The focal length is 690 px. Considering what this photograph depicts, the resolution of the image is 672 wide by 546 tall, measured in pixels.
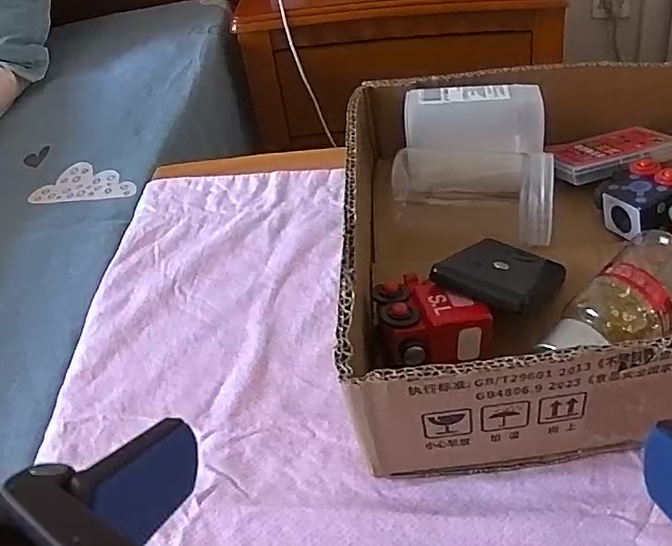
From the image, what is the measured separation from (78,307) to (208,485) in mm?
296

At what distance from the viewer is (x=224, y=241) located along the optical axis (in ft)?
1.48

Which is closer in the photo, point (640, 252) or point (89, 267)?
point (640, 252)

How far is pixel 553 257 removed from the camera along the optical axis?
14.81 inches

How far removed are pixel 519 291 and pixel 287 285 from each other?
152 mm

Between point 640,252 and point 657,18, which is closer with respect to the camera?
point 640,252

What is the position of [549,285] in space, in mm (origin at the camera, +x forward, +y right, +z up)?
(331, 106, -6)

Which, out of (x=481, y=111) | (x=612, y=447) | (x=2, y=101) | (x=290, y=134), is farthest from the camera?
(x=290, y=134)

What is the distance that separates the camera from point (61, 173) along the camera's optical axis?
0.72 meters

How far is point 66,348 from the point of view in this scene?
20.75 inches

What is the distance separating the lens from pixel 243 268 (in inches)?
16.99

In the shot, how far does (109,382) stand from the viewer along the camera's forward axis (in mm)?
379

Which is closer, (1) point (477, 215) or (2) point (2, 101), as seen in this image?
(1) point (477, 215)

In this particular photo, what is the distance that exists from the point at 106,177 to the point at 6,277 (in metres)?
0.16

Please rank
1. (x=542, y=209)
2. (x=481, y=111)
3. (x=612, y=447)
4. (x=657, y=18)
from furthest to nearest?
(x=657, y=18) → (x=481, y=111) → (x=542, y=209) → (x=612, y=447)

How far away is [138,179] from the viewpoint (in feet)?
2.28

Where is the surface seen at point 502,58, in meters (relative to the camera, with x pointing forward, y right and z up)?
(0.943, 0.236, 0.310)

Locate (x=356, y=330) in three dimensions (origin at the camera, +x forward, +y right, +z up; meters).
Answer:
(0.287, 0.008, -0.024)

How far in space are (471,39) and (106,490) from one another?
923 mm

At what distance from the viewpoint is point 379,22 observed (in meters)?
0.91

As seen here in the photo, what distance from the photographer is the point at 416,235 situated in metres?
0.41

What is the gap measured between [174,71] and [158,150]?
0.18 metres

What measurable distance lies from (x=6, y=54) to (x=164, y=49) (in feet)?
0.76
